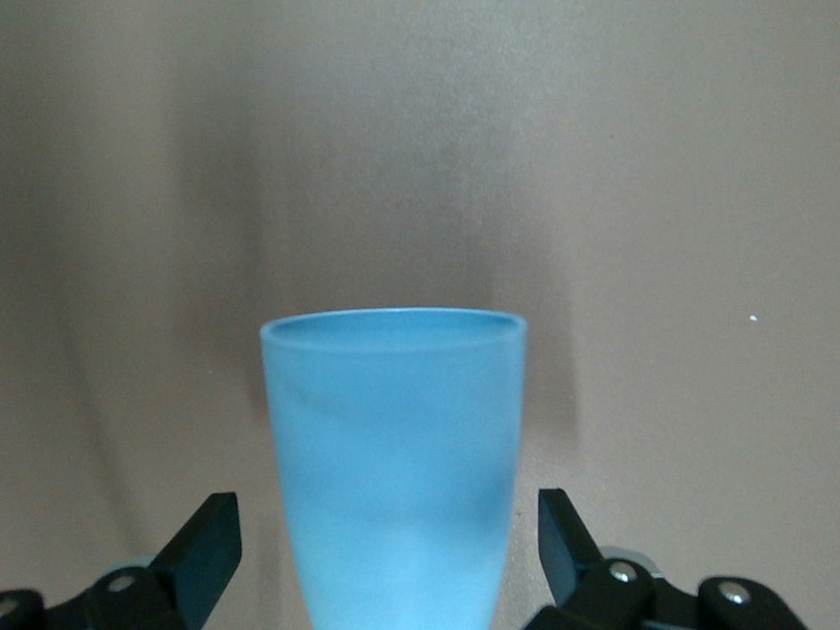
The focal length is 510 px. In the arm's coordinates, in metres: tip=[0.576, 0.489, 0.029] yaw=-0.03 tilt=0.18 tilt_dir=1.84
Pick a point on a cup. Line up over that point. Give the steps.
Cup: pixel (395, 403)
Going straight down, the gripper lands at: (389, 502)
Offset right in the picture ≈ 0.006 m
Offset up in the picture ≈ 0.035 m
Picture right, in the arm's axes = (cos(yaw), sin(yaw)) = (cos(-0.03), sin(-0.03)) = (1.000, -0.030)
Picture up, in the arm's axes = (-sin(yaw), cos(yaw)) = (0.030, 1.000)
Move = offset right × picture right + offset up × picture up = 0.006 × (1.000, -0.030) + 0.035 × (0.030, 1.000) = (0.007, 0.035) m
Target = tip + move = (0.576, 0.489) + (0.007, 0.035) = (0.583, 0.524) m
Length of the move = √(0.007² + 0.035²) = 0.036 m
Already lined up (within 0.02 m)? 0.036 ≥ 0.02, so no
